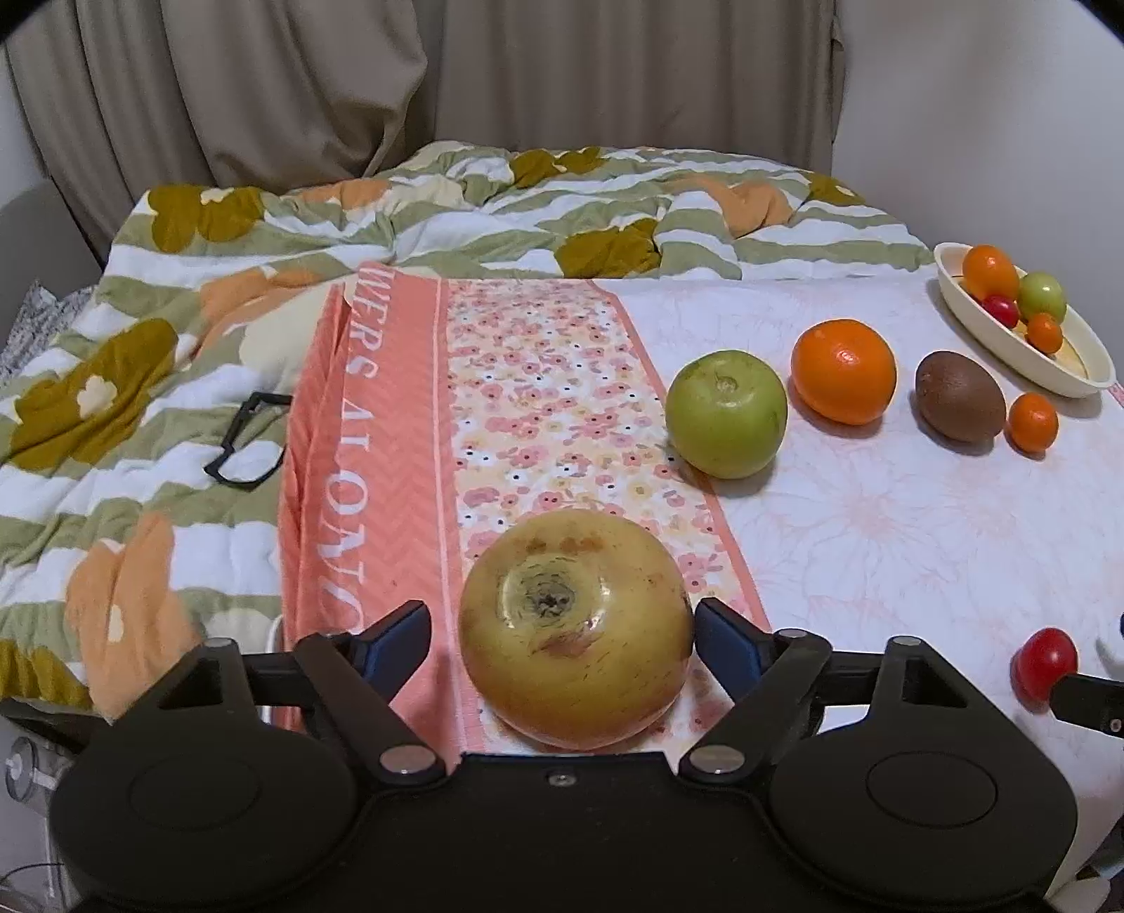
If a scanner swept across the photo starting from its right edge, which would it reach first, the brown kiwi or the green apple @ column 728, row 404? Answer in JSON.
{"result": "the brown kiwi"}
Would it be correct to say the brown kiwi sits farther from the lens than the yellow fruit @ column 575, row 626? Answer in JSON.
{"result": "yes"}
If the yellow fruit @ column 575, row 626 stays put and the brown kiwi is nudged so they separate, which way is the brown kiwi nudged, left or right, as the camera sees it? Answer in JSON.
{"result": "right"}
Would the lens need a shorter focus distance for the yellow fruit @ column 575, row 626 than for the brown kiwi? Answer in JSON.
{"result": "yes"}
